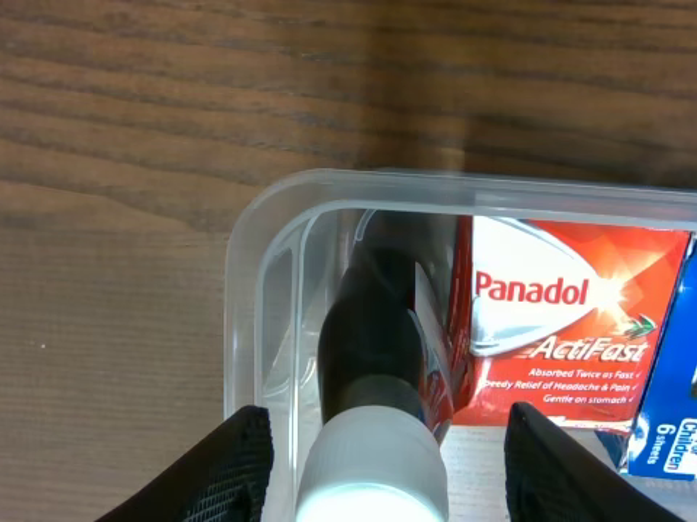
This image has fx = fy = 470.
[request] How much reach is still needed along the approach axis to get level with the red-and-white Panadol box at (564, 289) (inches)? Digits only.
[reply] 2.4
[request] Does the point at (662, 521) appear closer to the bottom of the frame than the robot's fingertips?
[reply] yes
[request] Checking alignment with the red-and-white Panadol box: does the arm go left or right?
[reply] right
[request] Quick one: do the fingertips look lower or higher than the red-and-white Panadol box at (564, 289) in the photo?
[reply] lower
